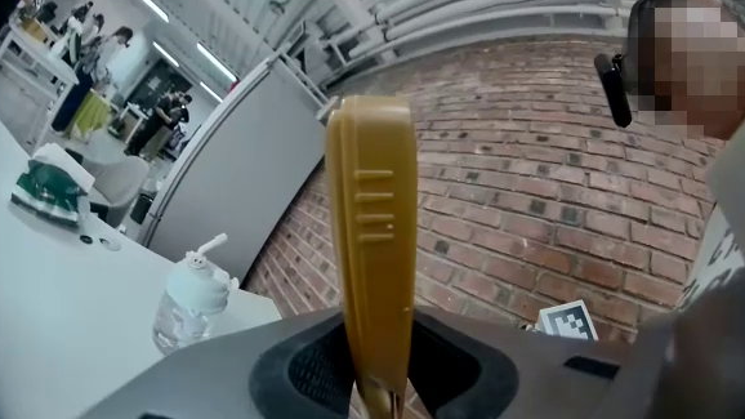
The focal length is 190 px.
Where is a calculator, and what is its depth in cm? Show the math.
Location: (371, 230)
Edges: (339, 265), (415, 265)
Size in the image = 415 - 339 = 76 px
Actual size ≈ 2.8 cm
Distance from the camera = focal length * actual size / size in the image = 190 * 2.8 / 76 = 7.0 cm
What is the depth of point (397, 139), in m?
0.061
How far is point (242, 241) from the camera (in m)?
0.835
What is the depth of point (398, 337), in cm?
7.6
